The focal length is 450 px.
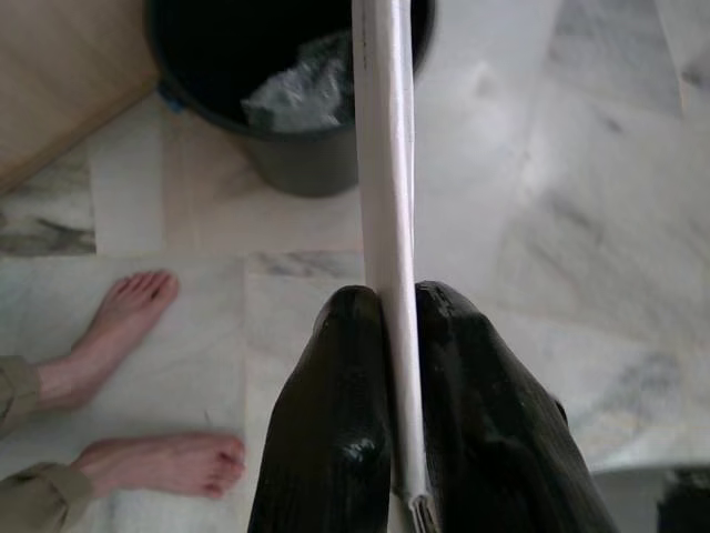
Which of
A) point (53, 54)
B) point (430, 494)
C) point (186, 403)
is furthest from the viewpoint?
point (186, 403)

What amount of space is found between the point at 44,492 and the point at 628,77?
1031 mm

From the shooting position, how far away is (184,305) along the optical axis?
26.57 inches

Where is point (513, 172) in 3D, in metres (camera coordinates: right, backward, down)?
(0.242, -0.700, -0.143)

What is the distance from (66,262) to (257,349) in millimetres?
337

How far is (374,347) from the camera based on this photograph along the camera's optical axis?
67mm

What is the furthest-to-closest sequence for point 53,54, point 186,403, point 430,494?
point 186,403 → point 53,54 → point 430,494

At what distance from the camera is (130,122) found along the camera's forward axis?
732 mm

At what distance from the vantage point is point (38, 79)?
545 mm

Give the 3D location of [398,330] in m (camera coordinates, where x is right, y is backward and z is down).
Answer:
(0.006, -0.070, 0.010)

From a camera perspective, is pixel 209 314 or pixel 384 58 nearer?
pixel 384 58

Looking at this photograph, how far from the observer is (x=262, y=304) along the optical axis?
0.672 meters

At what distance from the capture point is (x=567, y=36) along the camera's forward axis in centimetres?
75.2

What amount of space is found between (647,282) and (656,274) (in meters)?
0.020

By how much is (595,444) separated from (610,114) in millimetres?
524

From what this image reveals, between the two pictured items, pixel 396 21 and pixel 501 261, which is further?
pixel 501 261

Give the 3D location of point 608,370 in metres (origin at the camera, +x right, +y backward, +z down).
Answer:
(0.370, -0.658, 0.157)

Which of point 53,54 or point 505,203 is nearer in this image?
point 53,54

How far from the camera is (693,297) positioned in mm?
680

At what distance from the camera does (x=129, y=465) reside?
0.586 meters

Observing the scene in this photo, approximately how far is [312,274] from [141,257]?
26.7 cm

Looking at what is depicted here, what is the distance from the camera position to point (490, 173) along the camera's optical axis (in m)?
0.698

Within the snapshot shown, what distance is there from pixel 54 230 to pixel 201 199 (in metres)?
0.240
